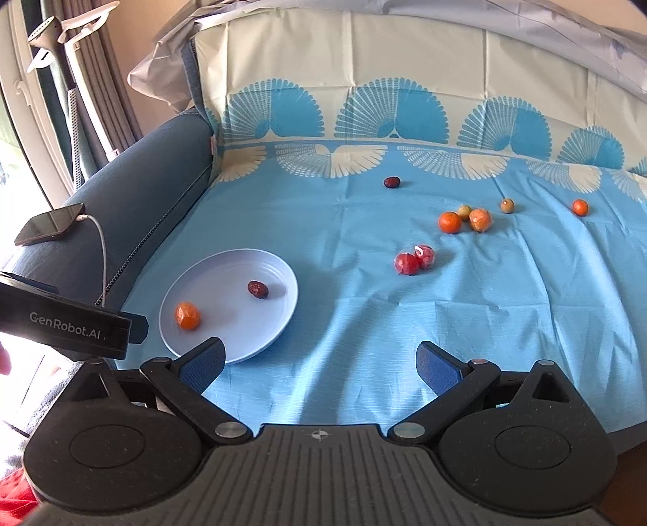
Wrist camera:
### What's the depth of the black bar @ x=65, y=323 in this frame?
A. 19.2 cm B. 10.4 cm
B

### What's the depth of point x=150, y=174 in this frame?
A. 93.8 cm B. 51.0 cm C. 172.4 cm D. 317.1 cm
B

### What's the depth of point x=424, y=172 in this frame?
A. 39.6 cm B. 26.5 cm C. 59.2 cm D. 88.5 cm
C

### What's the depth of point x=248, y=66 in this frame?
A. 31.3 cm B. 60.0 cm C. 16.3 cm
B

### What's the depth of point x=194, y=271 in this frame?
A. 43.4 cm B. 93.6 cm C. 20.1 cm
A

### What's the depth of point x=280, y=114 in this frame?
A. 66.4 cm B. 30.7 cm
A

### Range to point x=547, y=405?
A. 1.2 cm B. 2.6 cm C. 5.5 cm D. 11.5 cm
C

